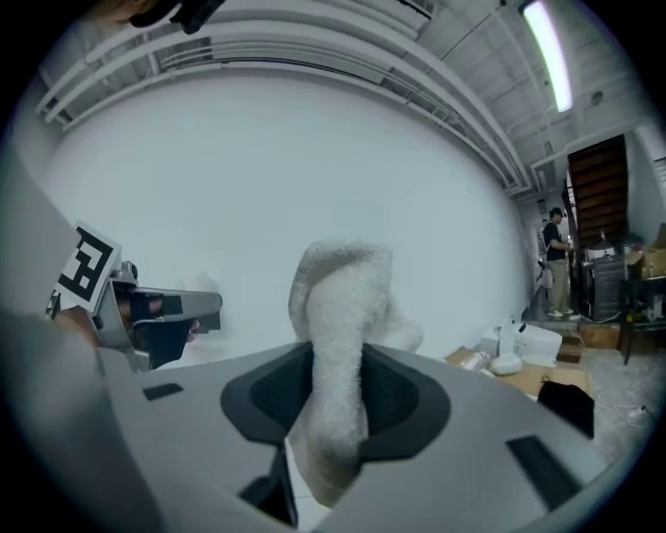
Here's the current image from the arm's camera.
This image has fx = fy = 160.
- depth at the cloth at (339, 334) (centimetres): 7.8
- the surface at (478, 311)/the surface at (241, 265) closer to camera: surface at (241, 265)
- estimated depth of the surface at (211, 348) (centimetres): 41.4
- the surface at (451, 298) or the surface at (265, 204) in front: surface at (265, 204)
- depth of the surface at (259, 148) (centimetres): 53.0
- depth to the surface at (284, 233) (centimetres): 53.9
